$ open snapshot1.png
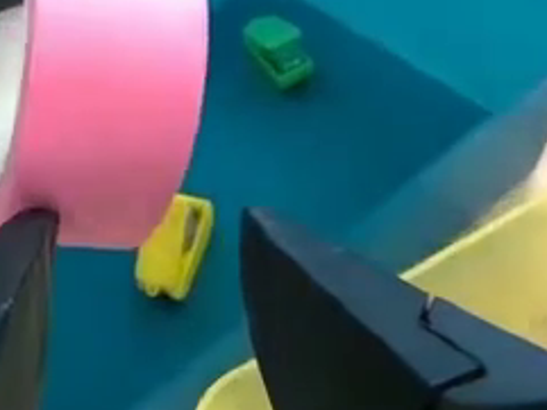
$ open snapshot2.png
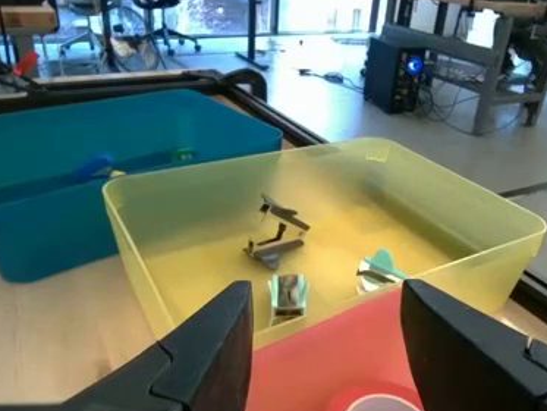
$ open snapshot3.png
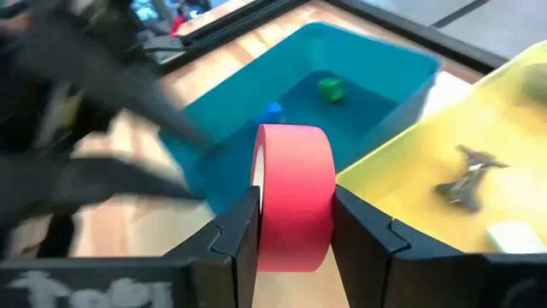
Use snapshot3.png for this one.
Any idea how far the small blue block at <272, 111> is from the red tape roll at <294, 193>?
~0.254 m
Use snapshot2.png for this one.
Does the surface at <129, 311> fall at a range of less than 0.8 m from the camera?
yes
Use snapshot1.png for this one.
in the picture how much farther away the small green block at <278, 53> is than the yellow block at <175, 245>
My estimate is 0.046 m.
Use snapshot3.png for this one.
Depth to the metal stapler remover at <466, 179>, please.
I'd say 0.249 m.
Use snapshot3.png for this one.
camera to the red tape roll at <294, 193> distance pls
I'd say 0.094 m.
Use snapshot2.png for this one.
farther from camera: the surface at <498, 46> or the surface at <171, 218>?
The surface at <498, 46>, I'd say.
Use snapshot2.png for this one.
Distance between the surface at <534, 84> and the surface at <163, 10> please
Just about 3.108 m.
